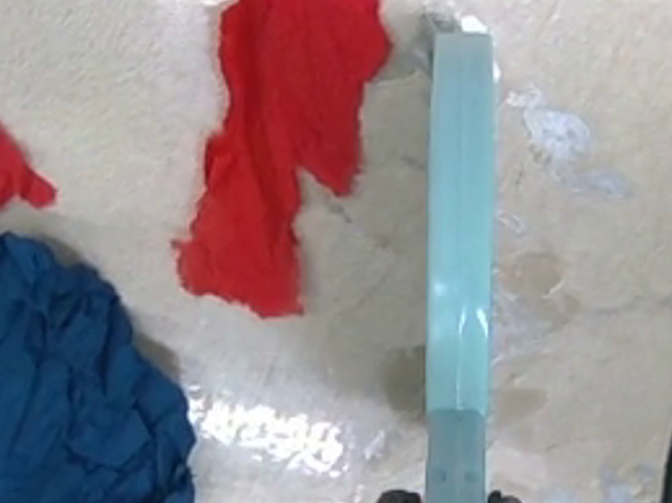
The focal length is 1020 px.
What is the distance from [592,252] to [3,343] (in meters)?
0.149

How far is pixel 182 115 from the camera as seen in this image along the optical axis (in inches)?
9.52

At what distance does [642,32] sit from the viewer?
260 millimetres

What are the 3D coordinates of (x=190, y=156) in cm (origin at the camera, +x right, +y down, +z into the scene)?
(-3.2, -2.1, 24.5)

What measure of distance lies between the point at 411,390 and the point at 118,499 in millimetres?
79

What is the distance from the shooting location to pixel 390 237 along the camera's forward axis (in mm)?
259

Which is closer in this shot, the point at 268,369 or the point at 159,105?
the point at 159,105

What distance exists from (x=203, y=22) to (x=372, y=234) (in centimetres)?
6.3

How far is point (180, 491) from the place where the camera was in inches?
9.86

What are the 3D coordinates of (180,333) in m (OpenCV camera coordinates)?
(-0.037, 0.020, 0.254)

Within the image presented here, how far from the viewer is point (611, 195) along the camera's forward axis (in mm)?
270

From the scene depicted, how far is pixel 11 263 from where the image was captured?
9.33 inches

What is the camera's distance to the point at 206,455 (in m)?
0.263

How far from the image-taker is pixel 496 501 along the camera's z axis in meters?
0.139

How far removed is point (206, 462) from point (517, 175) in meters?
0.109

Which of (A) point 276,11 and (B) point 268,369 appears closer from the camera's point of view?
(A) point 276,11

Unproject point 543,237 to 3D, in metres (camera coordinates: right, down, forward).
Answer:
(0.055, -0.004, 0.268)

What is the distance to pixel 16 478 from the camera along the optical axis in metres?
0.242

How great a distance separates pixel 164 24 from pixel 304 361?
0.282ft

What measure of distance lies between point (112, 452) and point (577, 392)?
0.127m

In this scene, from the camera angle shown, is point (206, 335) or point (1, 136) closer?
point (1, 136)
